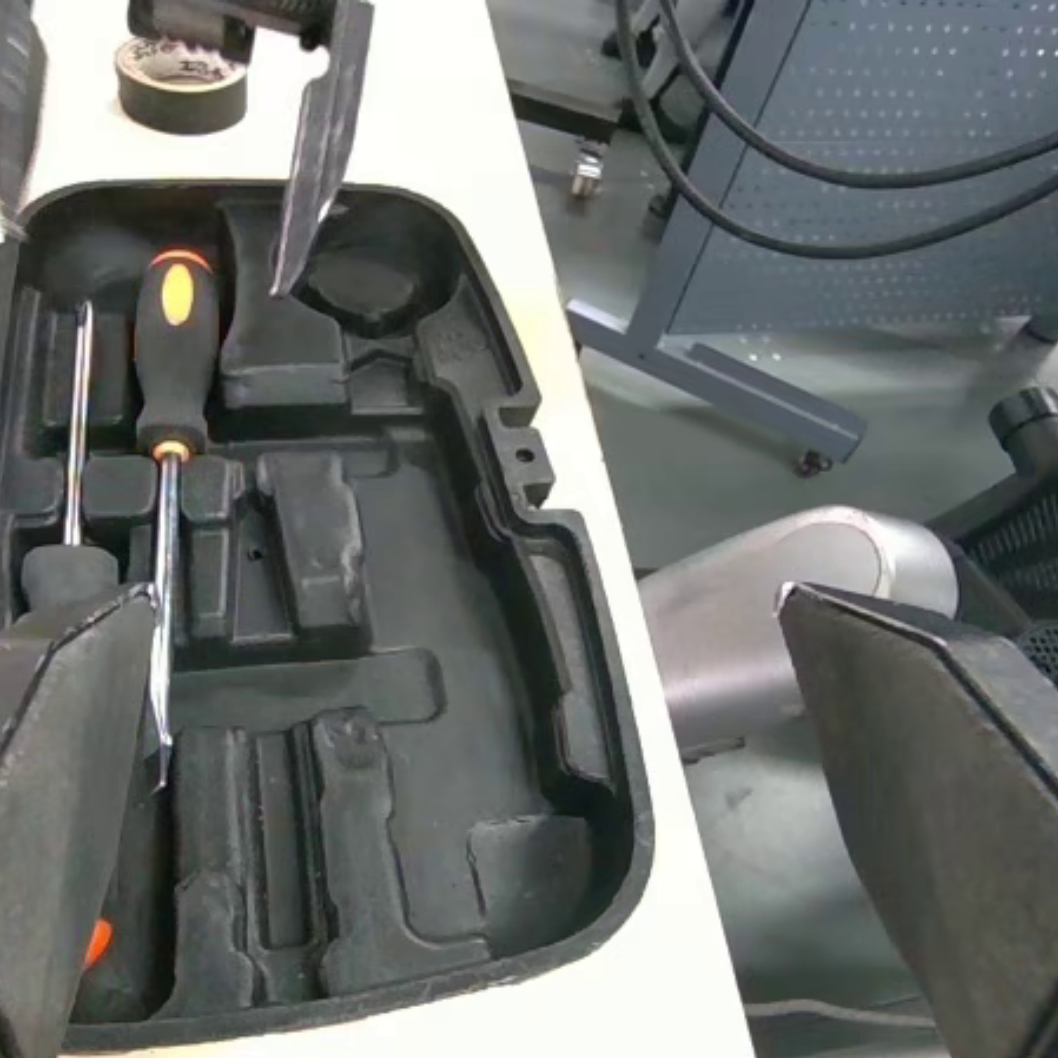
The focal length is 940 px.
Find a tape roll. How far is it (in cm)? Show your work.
Pixel: (177, 88)
Edge pixels: (118, 86), (246, 86)
Apparent size = 246 − 118 = 128 px
Real size ≈ 4.8 cm
Depth = focal length × real size ÷ apparent size = 940 × 4.8 ÷ 128 = 35.2 cm
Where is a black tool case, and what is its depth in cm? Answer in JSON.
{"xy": [404, 814], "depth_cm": 20.4}
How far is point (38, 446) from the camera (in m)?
0.243
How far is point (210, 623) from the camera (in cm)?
21.5
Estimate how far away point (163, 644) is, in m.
0.209
